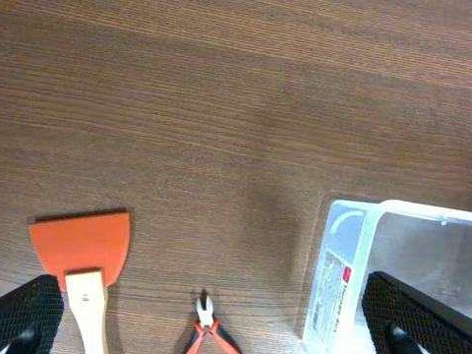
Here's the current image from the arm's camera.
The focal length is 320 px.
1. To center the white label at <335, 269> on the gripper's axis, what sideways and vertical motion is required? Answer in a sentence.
To line the gripper up with the white label at <335, 269> in its own frame, it should move 107 mm to the right and 126 mm down.
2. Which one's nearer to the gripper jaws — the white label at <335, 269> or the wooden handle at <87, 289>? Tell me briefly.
Nearer: the white label
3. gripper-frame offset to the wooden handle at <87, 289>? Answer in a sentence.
It's 125 mm to the left, 162 mm down and 159 mm forward in the gripper's frame.
